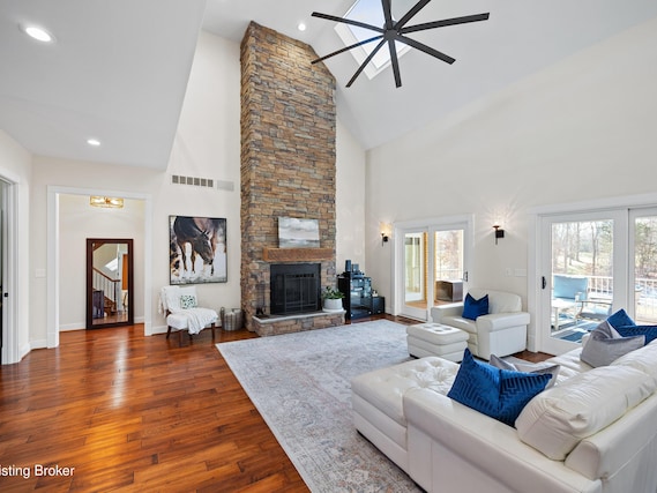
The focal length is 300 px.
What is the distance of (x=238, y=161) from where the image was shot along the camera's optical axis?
6075 mm

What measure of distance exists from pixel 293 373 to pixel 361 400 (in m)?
1.48

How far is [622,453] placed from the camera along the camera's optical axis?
4.30 ft

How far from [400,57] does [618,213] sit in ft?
12.8

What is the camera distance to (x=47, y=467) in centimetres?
197

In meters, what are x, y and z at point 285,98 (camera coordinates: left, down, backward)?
(0.86, -2.92, -5.97)

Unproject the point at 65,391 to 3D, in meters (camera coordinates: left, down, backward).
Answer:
(2.73, 1.50, -3.01)

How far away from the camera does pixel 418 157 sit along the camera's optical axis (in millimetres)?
6196

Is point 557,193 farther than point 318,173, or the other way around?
point 318,173

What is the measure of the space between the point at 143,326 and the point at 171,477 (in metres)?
4.56

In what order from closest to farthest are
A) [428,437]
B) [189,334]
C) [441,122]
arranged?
[428,437]
[189,334]
[441,122]

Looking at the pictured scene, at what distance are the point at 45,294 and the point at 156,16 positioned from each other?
4498 mm

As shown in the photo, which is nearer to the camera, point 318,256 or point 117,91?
point 117,91

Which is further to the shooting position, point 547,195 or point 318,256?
point 318,256

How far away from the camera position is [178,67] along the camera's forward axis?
250cm

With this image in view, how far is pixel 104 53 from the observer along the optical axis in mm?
2240

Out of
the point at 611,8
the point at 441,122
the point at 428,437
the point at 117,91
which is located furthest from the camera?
the point at 441,122

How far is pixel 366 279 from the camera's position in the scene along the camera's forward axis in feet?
22.5

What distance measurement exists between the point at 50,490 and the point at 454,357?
3.84 m

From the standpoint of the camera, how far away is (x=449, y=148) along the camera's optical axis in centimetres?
560

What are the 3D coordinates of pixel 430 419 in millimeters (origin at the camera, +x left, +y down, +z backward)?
(-541, 934, -1669)

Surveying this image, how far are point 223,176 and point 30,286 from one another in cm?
345

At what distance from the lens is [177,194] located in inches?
214
